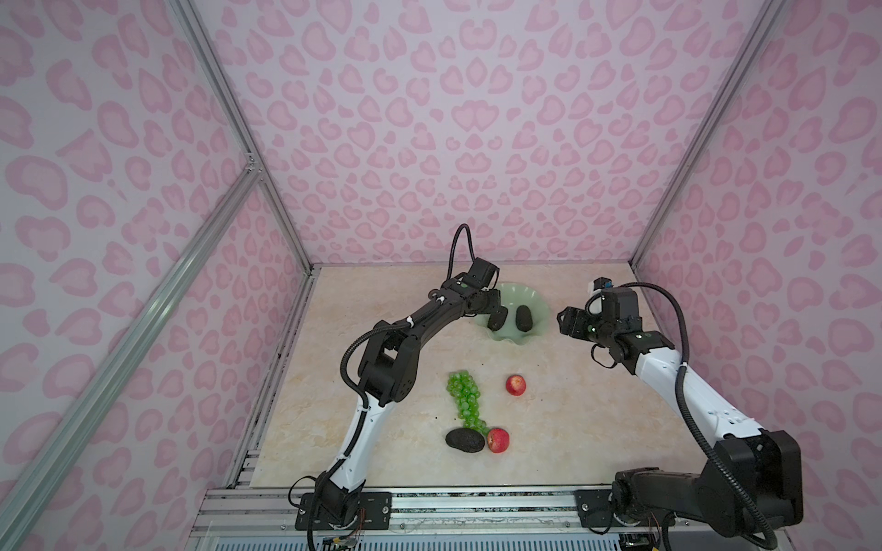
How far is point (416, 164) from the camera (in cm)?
98.4
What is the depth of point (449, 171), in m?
1.004
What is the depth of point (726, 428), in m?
0.439
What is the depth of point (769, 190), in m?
0.748
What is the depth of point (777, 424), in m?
0.745
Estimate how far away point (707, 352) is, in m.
0.940
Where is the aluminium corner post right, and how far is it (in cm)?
(702, 137), 89.1 cm
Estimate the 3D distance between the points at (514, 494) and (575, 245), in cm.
81.6
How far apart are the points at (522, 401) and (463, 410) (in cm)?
16.7
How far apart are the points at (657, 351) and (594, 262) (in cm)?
73.2
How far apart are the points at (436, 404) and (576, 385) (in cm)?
38.7
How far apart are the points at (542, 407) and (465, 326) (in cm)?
32.2
